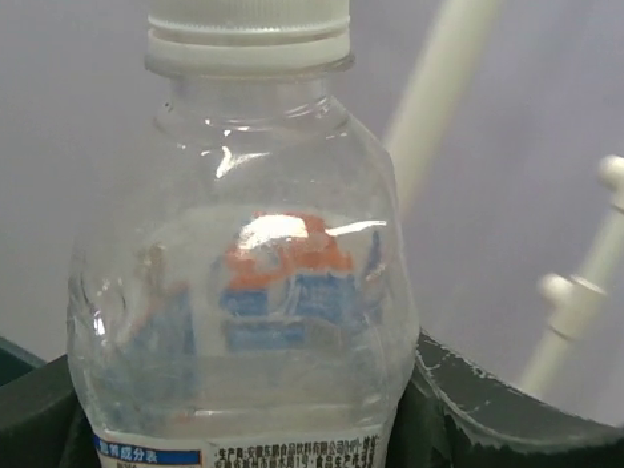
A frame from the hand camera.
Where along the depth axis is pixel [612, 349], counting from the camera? 82.9 cm.
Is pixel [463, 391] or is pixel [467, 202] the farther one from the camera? Pixel [467, 202].
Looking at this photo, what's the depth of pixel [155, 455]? 7.5 cm.
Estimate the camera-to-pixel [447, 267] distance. 104.0 cm.
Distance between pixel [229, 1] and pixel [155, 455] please 6.2 cm.
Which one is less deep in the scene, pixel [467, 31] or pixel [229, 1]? Pixel [229, 1].
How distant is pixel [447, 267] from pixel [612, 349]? 30.0 cm.
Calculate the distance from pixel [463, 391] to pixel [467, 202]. 93.6 cm.
